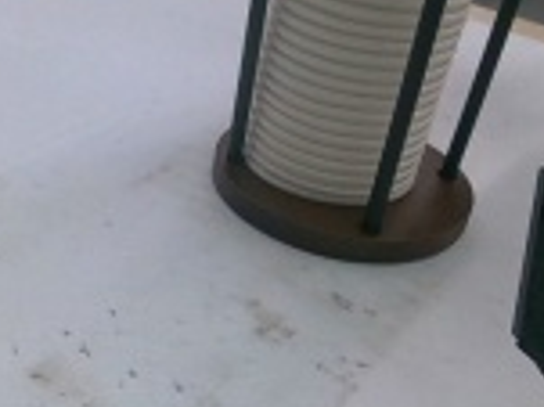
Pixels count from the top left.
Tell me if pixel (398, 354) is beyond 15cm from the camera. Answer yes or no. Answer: yes
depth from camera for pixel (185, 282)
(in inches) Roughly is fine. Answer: approx. 11in
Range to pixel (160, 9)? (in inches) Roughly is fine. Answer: approx. 20in
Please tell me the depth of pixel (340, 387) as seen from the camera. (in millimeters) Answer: approx. 238mm
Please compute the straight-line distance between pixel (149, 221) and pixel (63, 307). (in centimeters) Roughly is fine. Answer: approx. 6cm
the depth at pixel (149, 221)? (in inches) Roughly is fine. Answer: approx. 12in
